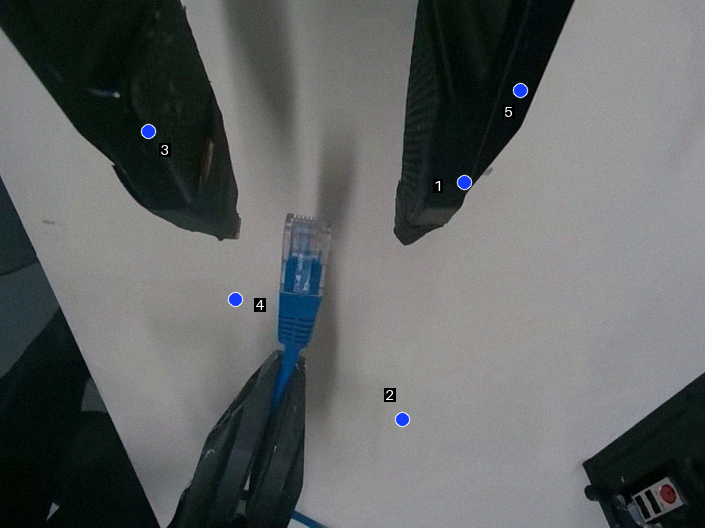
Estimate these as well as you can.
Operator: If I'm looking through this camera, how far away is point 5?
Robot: Relative to the camera, point 5 sits at a depth of 6.2 cm.
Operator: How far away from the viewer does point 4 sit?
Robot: The estimated depth of point 4 from the camera is 18.5 cm.
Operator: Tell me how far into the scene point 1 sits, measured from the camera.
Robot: Point 1 sits 7.4 cm from the camera.
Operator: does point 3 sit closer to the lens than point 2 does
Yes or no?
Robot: Yes
